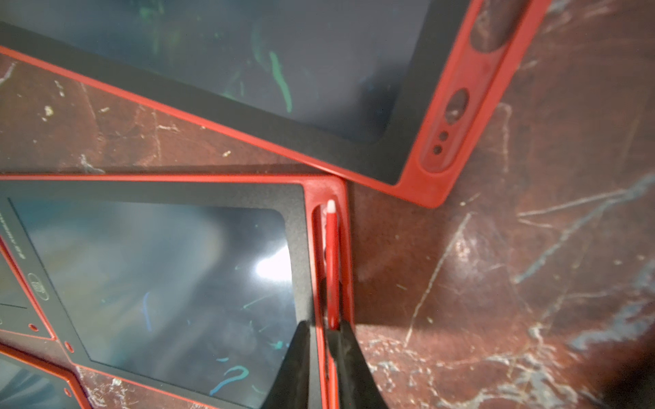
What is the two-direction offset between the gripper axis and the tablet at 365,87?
0.5 inches to the right, then 3.4 inches up.

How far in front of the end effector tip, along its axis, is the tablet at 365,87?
0.5 inches.

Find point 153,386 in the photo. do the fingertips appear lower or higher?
Higher.

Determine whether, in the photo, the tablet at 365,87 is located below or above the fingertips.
Above.

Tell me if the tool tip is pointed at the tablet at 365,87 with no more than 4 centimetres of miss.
Nope.

